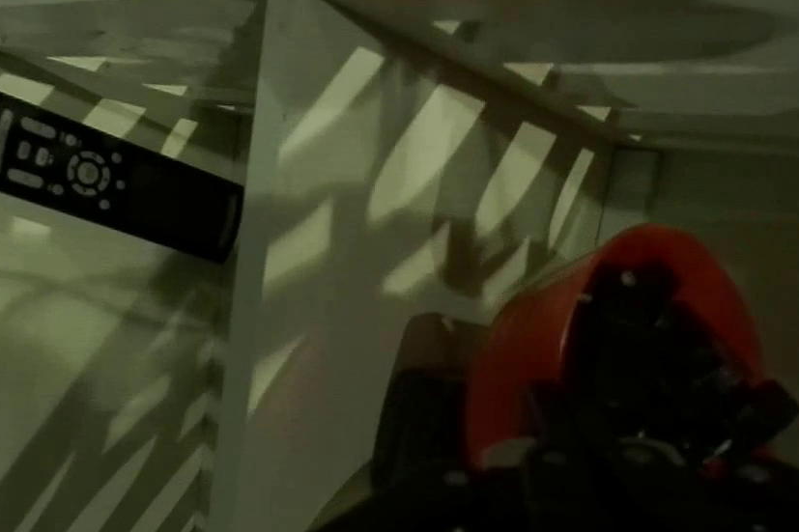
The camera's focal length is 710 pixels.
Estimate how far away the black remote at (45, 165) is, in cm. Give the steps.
Real size ≈ 5.3 cm
Edges: (33, 202), (62, 116)
Size in pixels = √((62 − 33)² + (202 − 116)²) = 91 px
Distance = focal length × real size ÷ size in pixels = 710 × 5.3 ÷ 91 = 41.4 cm
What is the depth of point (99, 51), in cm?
34.5
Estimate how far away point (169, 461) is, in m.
0.56
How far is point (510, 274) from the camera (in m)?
0.31
